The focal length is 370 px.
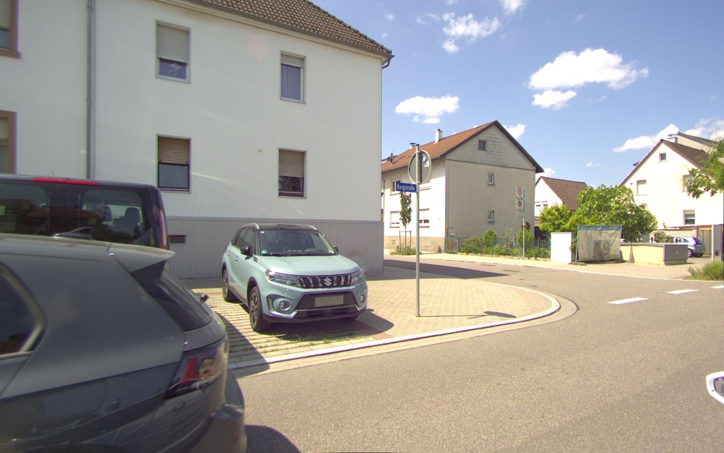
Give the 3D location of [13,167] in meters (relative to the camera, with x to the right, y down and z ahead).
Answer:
(-8.37, -1.40, 8.85)

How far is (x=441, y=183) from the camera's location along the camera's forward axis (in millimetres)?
28662

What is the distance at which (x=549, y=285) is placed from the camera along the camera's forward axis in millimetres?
10990

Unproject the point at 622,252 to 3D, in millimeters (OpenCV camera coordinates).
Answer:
(14479, 1248, 20853)

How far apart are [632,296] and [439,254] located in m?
15.9

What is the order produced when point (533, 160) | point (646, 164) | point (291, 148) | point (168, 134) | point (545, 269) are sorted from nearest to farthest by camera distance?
point (168, 134) < point (291, 148) < point (545, 269) < point (533, 160) < point (646, 164)

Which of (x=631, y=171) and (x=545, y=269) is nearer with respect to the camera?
(x=545, y=269)

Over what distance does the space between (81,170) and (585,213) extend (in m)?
24.2

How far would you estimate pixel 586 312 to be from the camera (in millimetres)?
7305

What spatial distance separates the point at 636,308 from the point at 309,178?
31.0 feet

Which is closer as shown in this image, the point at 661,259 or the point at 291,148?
the point at 291,148

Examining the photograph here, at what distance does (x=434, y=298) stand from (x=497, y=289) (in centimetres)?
243

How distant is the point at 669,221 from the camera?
3399 cm

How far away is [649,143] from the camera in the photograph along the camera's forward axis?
35306 millimetres

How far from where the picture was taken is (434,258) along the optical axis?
21.6 metres

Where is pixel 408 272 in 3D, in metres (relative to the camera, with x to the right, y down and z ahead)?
(1.60, 1.52, 13.65)

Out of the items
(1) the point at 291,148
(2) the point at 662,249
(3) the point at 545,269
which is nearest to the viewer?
(1) the point at 291,148

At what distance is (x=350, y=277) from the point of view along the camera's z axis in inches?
240

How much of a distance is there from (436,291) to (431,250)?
20.2 metres

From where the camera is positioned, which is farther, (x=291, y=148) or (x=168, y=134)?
(x=291, y=148)

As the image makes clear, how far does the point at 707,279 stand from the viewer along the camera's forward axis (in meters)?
13.2

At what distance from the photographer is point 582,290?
10.2m

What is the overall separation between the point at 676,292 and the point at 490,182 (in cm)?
2191
